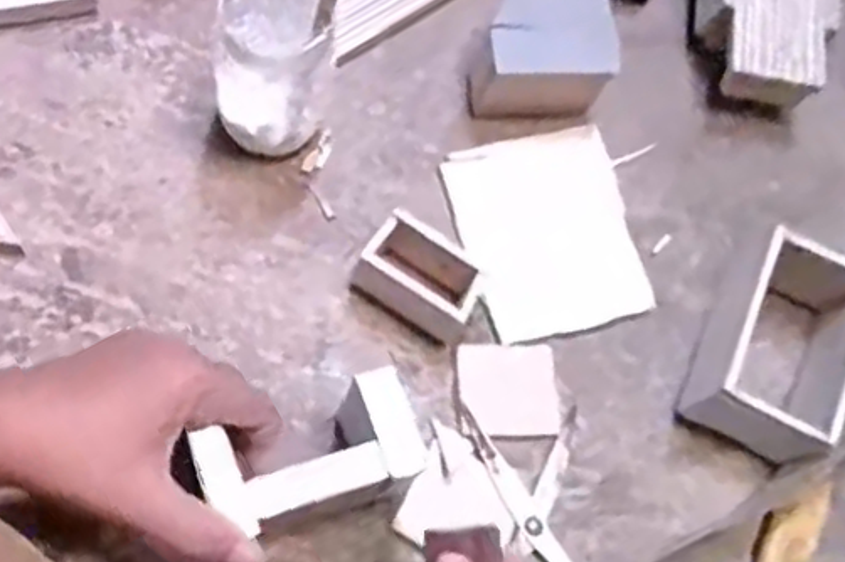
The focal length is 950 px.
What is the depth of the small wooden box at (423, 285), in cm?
49.9
